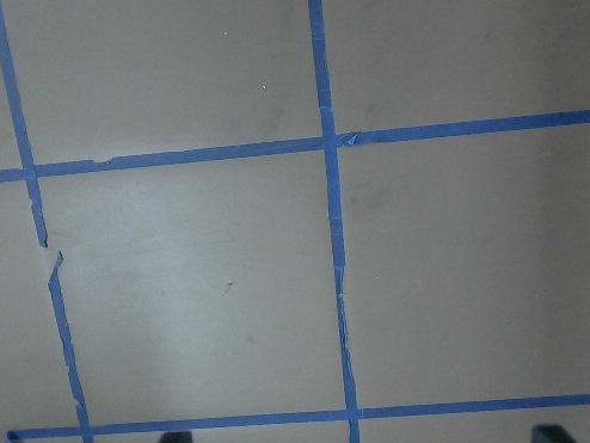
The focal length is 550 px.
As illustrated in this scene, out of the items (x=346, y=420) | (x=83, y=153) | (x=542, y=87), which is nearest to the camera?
(x=542, y=87)

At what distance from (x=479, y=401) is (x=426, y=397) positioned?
4.6 cm

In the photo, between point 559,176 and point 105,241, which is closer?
point 559,176

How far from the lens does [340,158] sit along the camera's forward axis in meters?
0.437

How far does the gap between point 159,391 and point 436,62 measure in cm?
36.4

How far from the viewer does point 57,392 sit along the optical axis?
50.7 centimetres

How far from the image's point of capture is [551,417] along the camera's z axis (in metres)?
0.470

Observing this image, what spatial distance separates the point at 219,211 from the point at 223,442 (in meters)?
0.216

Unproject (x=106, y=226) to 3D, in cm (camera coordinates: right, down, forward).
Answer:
(-15.6, 0.4, 46.6)

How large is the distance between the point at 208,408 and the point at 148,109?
266mm

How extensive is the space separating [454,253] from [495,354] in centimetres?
9.8

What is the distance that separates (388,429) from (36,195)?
1.190 feet

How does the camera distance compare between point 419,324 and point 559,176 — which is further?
point 419,324

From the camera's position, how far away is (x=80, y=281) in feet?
1.574

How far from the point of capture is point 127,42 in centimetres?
43.2

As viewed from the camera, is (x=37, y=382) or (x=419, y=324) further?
(x=37, y=382)

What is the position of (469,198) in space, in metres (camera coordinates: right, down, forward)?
(0.140, -0.018, 0.435)

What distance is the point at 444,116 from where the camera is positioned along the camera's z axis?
1.386ft

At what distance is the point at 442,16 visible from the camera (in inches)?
16.00

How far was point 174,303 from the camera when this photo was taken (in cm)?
47.7

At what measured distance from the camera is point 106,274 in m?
0.476

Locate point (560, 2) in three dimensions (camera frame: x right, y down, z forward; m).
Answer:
(0.194, -0.160, 0.397)

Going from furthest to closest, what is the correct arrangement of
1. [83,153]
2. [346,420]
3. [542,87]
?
1. [346,420]
2. [83,153]
3. [542,87]
